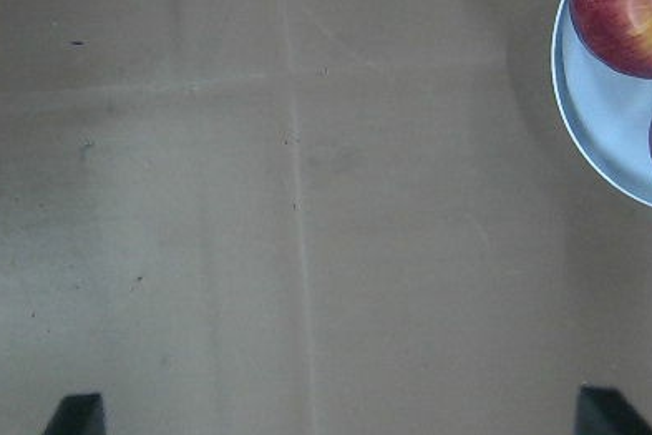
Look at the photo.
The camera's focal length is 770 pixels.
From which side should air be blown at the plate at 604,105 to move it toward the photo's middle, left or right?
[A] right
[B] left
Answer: A
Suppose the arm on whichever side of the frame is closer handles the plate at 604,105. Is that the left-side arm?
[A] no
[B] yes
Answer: A
